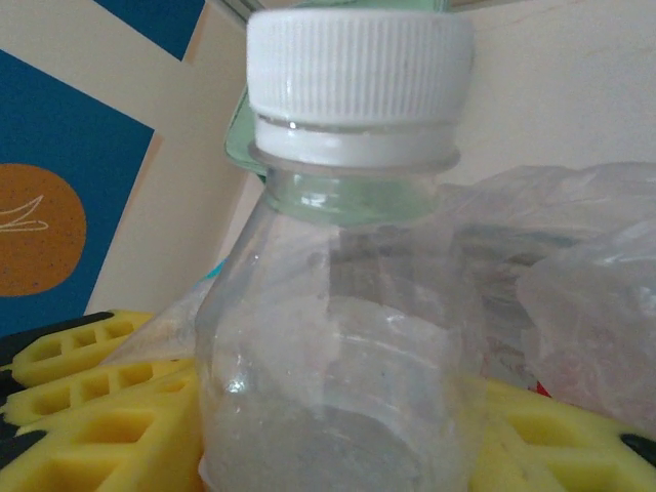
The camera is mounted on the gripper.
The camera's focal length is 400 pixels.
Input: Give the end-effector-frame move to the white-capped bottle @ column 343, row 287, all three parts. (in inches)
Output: Right 0.1 inches, up 1.3 inches, back 0.2 inches
